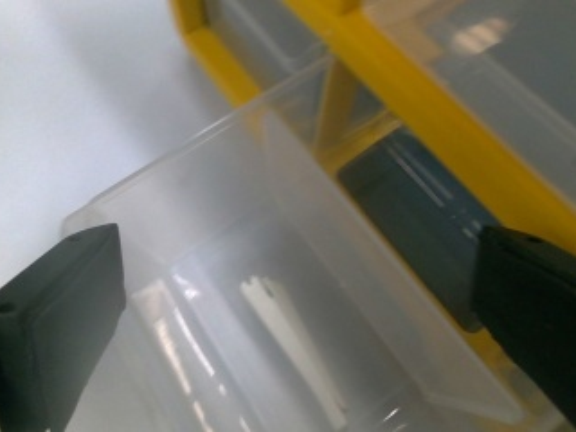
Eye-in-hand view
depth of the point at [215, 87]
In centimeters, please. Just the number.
25.3

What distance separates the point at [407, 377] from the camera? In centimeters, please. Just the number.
19.4

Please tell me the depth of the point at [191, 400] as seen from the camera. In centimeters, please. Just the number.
18.8

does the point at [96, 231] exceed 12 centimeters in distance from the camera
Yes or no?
No

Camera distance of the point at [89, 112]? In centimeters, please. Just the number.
24.5

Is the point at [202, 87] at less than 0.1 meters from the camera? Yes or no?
No

